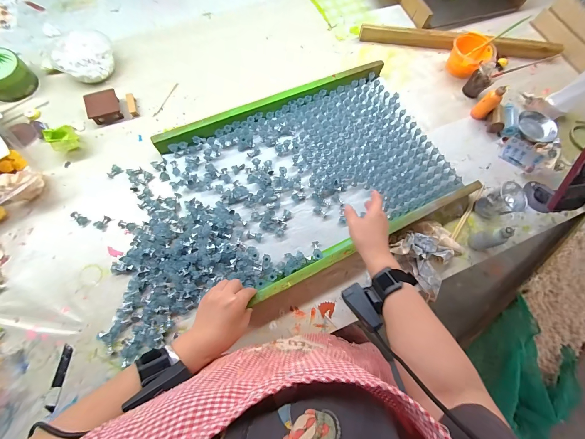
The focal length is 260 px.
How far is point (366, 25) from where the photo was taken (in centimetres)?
74.8

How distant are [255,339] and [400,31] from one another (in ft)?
2.949

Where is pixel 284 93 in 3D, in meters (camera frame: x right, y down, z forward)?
(-0.019, -0.300, 0.626)

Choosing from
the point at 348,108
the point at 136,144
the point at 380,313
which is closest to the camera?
the point at 380,313

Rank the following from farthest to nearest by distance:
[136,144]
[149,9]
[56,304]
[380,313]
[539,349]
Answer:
[539,349], [149,9], [136,144], [56,304], [380,313]

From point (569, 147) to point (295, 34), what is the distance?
82.3 centimetres

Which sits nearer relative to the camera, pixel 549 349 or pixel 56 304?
pixel 56 304

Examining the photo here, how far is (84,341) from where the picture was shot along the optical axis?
457mm

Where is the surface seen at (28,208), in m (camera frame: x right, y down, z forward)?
(-0.529, -0.022, 0.528)

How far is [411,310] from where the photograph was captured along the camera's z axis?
1.180 feet

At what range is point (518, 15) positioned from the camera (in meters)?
0.872

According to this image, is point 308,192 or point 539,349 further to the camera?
point 539,349

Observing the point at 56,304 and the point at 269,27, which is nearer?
the point at 56,304

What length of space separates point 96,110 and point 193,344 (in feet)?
1.851

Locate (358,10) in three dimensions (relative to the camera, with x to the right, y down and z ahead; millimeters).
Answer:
(207, -656, 826)

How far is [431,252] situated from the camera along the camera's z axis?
554mm

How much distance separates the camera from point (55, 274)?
0.487 m

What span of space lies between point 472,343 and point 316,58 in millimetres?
1580

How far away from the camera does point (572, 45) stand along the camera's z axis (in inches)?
31.77

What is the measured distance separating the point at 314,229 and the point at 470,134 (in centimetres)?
50.7

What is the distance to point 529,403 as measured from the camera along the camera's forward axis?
1.115 m

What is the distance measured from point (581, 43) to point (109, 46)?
131.6 cm

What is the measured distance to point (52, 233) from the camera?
0.512m
